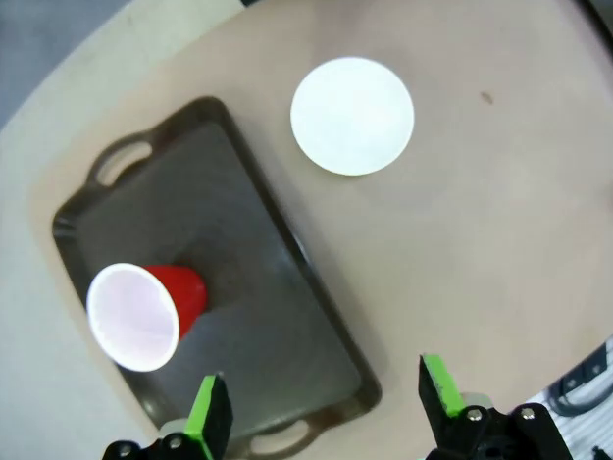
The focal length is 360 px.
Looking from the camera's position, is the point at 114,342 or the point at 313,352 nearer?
the point at 114,342

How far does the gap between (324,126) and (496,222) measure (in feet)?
0.760

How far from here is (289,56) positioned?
0.357 meters

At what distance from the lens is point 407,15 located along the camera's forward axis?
13.96 inches

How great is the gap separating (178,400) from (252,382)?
0.104 metres

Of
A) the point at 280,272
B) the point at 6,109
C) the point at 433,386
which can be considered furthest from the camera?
the point at 6,109

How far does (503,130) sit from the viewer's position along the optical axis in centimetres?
36.9

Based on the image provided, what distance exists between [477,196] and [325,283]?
0.657 feet

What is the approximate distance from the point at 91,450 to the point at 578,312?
75.7 centimetres

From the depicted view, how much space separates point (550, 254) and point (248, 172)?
38.6 centimetres

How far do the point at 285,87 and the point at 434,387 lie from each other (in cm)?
33.4

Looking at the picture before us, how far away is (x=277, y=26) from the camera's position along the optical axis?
353 millimetres

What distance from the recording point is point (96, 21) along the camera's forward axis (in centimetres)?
118.2

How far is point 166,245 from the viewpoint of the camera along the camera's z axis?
37.4 cm

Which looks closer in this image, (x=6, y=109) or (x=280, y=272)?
(x=280, y=272)

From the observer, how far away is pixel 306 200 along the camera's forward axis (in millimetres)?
372

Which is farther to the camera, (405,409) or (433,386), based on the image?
(405,409)

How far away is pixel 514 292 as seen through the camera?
38.5 centimetres

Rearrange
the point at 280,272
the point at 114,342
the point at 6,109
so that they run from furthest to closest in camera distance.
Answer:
the point at 6,109 > the point at 280,272 > the point at 114,342

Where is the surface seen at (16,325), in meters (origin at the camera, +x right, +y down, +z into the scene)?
(-0.434, 0.140, 0.392)

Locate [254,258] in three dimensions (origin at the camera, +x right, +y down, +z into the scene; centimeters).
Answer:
(-5.5, 3.0, 37.5)

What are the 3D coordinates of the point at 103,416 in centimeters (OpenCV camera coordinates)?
(-28.9, 26.5, 40.0)

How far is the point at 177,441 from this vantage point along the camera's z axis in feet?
0.266
